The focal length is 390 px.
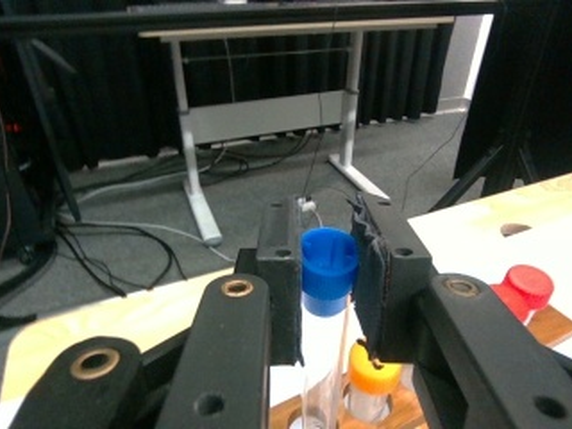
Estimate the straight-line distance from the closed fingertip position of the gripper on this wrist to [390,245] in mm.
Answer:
38

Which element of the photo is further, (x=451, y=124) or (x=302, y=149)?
(x=451, y=124)

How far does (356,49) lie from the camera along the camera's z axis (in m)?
1.574

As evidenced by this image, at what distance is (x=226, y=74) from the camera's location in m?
1.836

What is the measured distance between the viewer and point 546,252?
0.409 meters

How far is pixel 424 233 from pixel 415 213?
46.63 inches

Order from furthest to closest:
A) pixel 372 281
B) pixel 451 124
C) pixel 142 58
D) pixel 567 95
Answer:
pixel 451 124 → pixel 142 58 → pixel 567 95 → pixel 372 281

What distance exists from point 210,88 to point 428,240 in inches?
63.26

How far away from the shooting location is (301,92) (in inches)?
80.95

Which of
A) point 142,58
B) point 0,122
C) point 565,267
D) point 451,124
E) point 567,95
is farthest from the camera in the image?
point 451,124

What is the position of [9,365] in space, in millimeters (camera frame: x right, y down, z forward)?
(-225, 123, 315)

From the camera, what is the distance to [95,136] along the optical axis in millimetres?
1846

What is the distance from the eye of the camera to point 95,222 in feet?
4.947

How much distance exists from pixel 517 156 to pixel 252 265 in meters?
1.630

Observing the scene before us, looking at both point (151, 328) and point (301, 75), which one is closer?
point (151, 328)

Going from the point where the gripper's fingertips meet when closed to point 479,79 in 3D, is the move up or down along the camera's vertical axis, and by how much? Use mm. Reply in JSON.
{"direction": "up", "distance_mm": 481}

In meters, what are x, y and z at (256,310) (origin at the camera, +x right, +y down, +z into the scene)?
(-0.005, 0.016, 0.064)

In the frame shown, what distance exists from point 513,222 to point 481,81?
104.7cm

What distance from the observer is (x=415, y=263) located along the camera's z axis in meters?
0.073

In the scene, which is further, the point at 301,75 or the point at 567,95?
the point at 301,75

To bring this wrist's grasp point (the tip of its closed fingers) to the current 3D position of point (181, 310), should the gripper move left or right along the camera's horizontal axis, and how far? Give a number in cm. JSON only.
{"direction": "left", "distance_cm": 10.9}

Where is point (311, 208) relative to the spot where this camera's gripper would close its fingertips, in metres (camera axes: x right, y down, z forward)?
(0.095, -0.032, 1.473)

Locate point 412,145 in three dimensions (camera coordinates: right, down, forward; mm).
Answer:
(713, -390, 2185)

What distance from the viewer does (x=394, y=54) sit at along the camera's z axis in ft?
7.132

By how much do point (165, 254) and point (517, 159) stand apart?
1.350 meters

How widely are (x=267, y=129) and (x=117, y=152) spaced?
797 millimetres

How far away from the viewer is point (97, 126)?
6.014ft
